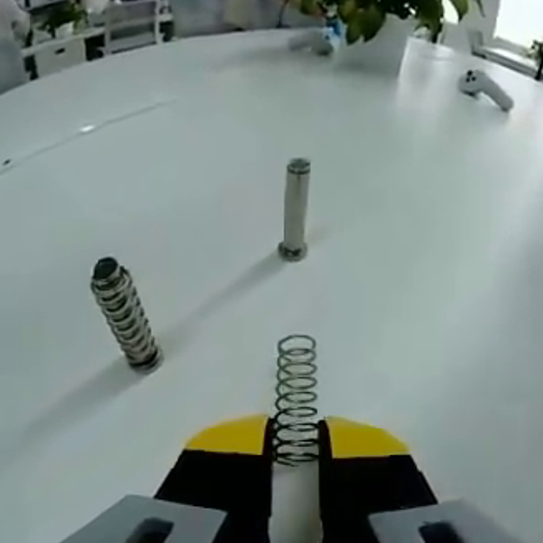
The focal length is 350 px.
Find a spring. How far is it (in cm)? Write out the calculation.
Pixel: (298, 384)
Edge pixels: (274, 400), (316, 400)
Size in pixels = 316 - 274 = 42 px
Real size: about 1.7 cm
Distance from the camera = focal length * real size / size in pixels = 350 * 1.7 / 42 = 14.2 cm
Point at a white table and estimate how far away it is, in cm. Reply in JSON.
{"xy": [477, 259], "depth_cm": 21.6}
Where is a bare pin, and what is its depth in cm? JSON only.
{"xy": [294, 208], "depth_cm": 18.1}
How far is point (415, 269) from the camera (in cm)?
20.4
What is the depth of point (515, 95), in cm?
73.9
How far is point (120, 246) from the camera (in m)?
0.20
